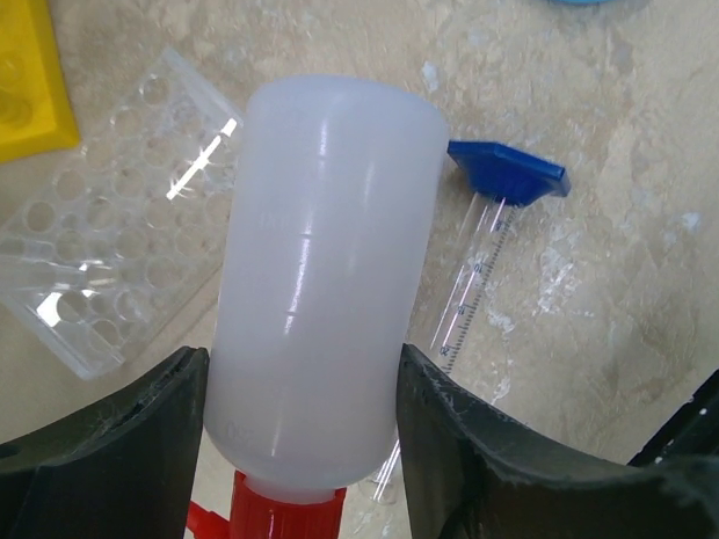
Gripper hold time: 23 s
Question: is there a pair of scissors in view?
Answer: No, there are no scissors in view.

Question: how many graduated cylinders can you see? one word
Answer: One

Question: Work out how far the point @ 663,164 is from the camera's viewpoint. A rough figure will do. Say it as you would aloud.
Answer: Twenty-six centimetres

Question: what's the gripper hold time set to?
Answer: The gripper hold time is 23 s.

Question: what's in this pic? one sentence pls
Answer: Black gripper fingers are around a translucent white plastic bottle with a red cap, above a beige stone-like surface with a clear rack, a graduated cylinder with a blue base and part of a yellow object.

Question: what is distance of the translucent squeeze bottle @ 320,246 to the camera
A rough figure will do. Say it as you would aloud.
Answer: Twelve centimetres

